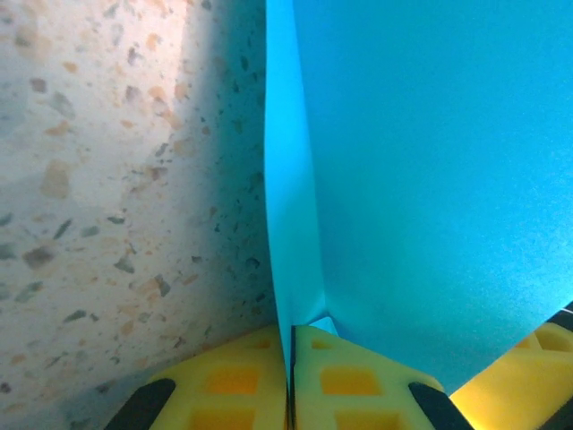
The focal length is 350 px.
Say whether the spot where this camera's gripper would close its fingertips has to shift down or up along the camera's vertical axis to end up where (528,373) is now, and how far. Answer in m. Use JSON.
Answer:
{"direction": "down", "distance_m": 0.022}

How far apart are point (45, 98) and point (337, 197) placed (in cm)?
6.0

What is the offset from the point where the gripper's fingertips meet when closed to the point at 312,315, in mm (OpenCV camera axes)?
(6, -6, 4)

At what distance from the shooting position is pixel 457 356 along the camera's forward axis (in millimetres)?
91

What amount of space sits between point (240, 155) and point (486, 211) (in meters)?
0.05

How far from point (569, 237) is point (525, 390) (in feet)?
0.29

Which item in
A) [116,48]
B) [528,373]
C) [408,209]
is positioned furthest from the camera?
[528,373]

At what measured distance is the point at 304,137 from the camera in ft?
0.25

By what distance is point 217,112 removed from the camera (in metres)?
0.06

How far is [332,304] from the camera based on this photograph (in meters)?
0.10

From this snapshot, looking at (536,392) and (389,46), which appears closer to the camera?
(389,46)

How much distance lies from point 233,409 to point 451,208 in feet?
0.19

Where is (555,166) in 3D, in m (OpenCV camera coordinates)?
(0.049, -0.009, 0.063)

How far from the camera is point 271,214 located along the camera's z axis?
0.235 feet

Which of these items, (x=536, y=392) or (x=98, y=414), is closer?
(x=98, y=414)

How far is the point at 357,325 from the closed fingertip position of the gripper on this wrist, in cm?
2.1

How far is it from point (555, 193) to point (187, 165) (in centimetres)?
6.9

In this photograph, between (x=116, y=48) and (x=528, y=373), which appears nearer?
(x=116, y=48)

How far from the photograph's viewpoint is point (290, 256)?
83mm

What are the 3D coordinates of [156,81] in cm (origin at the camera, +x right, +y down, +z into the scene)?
(-2.0, -2.1, 5.4)

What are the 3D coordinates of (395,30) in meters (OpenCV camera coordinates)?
(0.020, -0.034, 0.063)

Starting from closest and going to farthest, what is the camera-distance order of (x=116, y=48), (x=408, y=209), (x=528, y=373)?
1. (x=116, y=48)
2. (x=408, y=209)
3. (x=528, y=373)

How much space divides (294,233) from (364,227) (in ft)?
0.06

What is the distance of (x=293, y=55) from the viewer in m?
0.07

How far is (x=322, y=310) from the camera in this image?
0.10 metres

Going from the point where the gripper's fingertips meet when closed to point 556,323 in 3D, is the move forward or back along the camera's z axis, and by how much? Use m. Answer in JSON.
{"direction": "forward", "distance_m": 0.039}

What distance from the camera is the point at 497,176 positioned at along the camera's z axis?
0.07 m
